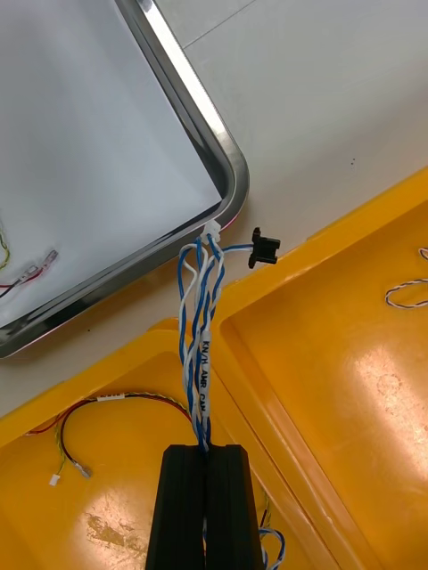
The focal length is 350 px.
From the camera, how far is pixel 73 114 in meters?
0.268

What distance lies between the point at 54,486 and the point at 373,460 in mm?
278

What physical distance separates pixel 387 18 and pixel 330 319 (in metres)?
0.228

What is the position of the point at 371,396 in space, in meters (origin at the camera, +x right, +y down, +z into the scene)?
(0.136, 0.093, 0.289)

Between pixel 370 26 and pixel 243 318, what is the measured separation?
238 millimetres

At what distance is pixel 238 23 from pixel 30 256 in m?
0.239

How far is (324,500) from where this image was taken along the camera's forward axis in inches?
9.48

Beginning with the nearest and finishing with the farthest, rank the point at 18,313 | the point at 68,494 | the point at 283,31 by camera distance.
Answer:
1. the point at 283,31
2. the point at 18,313
3. the point at 68,494

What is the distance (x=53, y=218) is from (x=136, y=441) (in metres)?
0.198

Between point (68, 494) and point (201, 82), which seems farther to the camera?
point (68, 494)

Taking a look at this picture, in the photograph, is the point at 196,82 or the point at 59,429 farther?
the point at 59,429

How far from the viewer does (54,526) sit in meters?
0.313

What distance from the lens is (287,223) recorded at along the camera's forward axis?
277mm

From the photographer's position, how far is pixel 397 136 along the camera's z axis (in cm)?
26.6

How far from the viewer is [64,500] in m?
0.310

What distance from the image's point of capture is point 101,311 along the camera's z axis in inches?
11.44

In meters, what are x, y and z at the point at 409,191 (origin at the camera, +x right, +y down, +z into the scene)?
(0.121, -0.055, 0.208)

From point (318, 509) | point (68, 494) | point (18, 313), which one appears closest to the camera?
point (318, 509)

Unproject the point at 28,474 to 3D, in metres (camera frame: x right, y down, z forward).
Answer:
(-0.157, 0.168, 0.308)

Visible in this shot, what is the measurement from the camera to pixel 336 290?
0.280 meters

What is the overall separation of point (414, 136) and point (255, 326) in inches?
7.49

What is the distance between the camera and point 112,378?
22.7 centimetres
